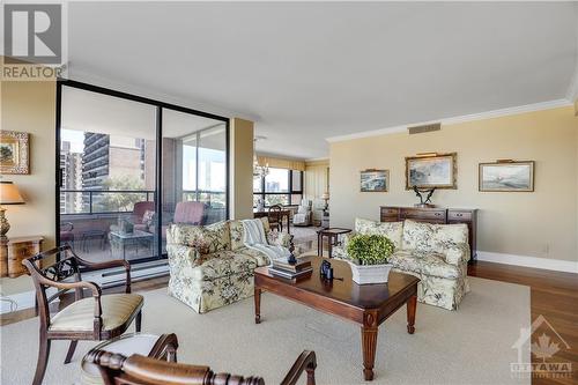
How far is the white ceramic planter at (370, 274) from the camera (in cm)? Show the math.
Edges: (348, 263), (392, 266)
Physical size: about 35.6 cm
Size in pixels = sqrt((392 - 348)^2 + (266 - 263)^2) = 44 px
Focal length: about 280 px
Depth = focal length * physical size / size in pixels = 280 * 35.6 / 44 = 226.5 cm
